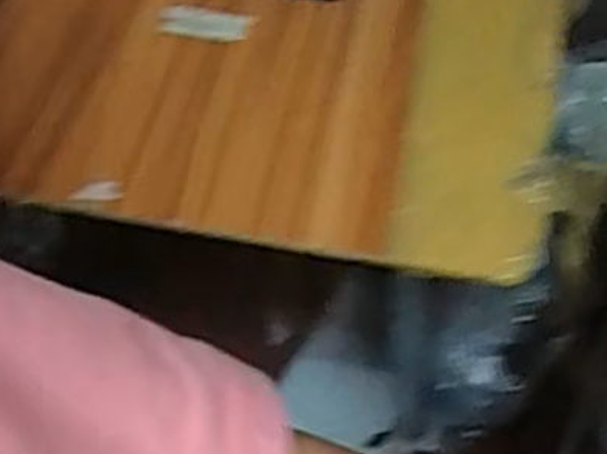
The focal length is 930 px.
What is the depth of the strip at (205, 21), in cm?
69.5
